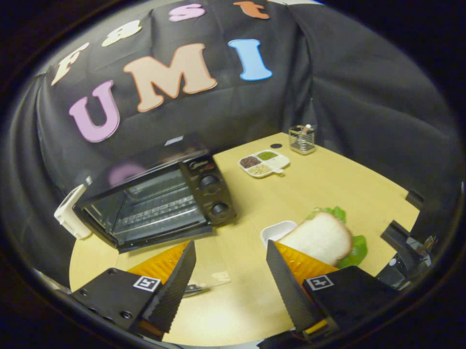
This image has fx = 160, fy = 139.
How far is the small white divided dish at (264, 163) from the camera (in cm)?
54.6
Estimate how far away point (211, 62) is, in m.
0.488
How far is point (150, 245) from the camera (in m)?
0.288
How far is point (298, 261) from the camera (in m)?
0.097
